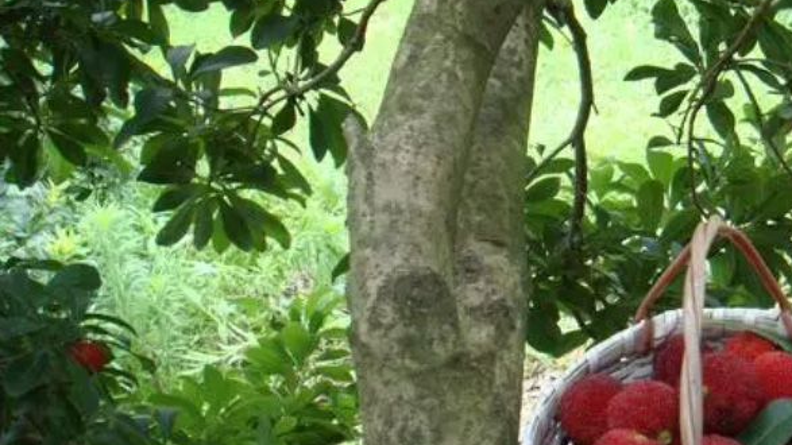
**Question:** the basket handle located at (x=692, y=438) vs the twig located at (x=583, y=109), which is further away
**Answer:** the twig

